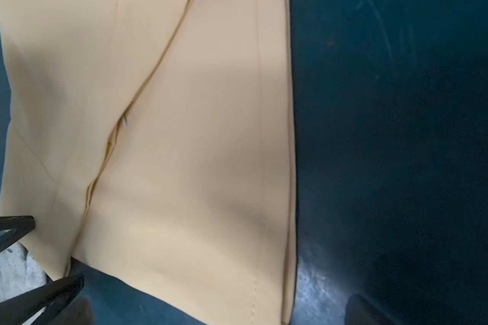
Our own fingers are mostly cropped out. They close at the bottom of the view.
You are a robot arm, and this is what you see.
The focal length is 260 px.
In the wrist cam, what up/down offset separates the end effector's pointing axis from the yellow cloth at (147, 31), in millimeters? To bring the jaws onto the yellow cloth at (147, 31) vertically in the wrist view, the gripper should travel 85 millimetres up.
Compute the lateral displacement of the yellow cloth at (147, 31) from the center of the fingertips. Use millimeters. The left/right displacement of the yellow cloth at (147, 31) relative to the tool tip is 37 millimetres left.
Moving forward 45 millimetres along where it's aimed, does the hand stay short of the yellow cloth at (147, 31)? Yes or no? Yes
